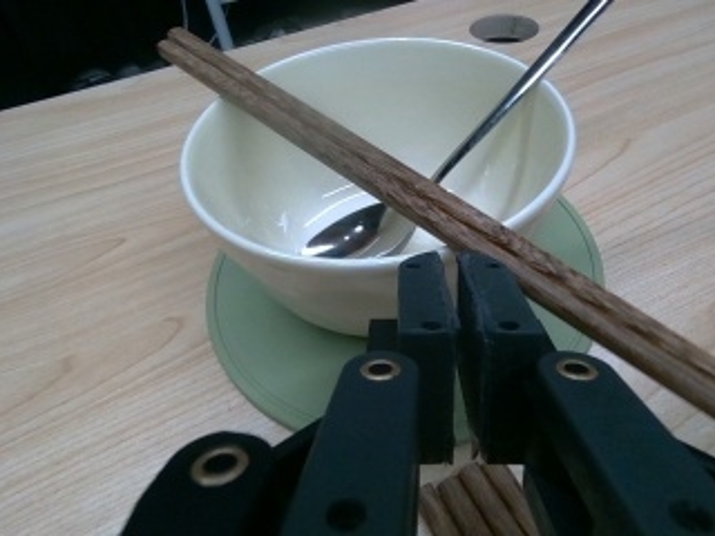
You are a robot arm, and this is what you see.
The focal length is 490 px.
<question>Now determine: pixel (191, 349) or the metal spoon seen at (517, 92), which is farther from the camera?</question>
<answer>Pixel (191, 349).</answer>
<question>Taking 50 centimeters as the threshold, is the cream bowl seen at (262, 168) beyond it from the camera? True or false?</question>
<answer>False.</answer>
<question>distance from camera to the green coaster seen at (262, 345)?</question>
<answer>18.3 centimeters.</answer>
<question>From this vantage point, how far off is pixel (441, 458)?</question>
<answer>7.4 centimeters.</answer>
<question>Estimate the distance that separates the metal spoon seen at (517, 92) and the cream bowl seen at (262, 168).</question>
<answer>9.8 centimeters.</answer>
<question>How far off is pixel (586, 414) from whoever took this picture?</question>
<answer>5.6 centimeters.</answer>
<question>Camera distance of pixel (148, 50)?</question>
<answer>178.0 centimeters.</answer>
